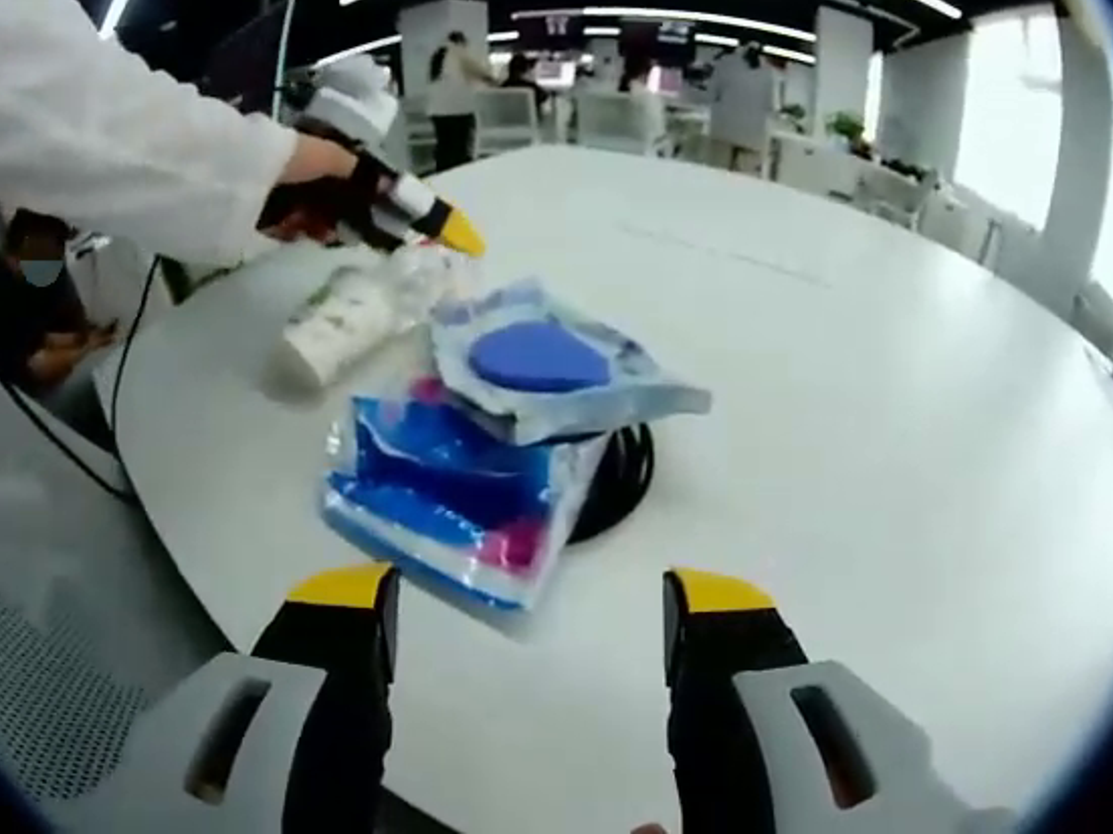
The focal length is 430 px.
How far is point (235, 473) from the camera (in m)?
0.23
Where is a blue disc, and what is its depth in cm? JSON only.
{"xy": [538, 358], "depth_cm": 25.1}
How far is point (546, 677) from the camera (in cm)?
14.3
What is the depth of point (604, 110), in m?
2.26
